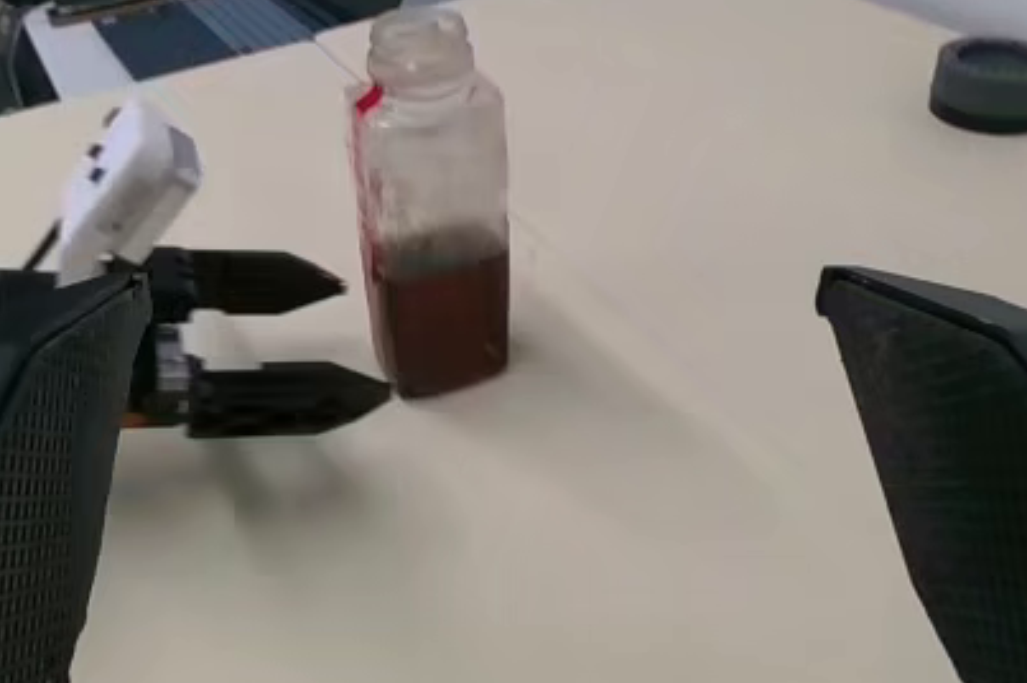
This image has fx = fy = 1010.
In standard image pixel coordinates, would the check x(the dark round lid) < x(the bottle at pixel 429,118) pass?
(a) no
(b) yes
a

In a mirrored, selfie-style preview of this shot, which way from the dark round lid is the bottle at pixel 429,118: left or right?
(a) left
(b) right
b

